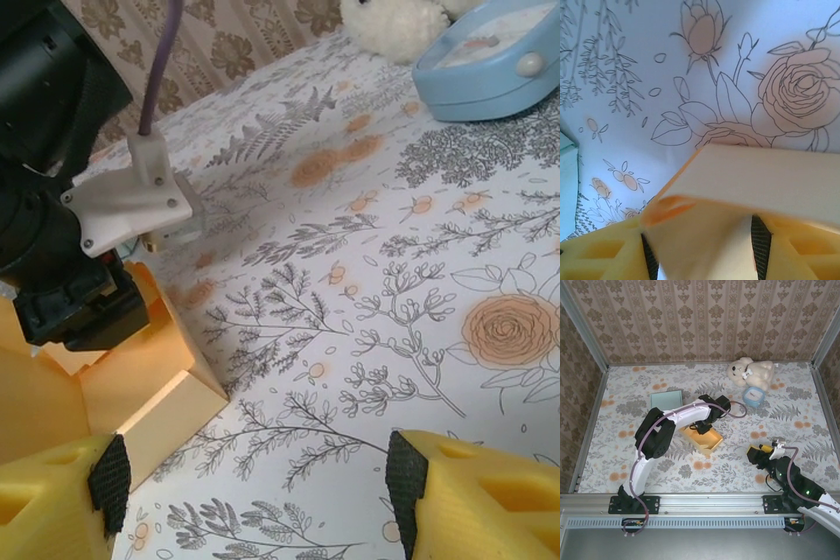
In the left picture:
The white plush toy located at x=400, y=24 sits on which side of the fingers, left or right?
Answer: right
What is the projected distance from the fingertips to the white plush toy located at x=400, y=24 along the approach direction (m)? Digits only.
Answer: 0.356
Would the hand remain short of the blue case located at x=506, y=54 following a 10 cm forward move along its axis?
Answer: Yep
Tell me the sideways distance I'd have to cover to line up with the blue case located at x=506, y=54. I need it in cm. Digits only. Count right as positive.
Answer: 14.4
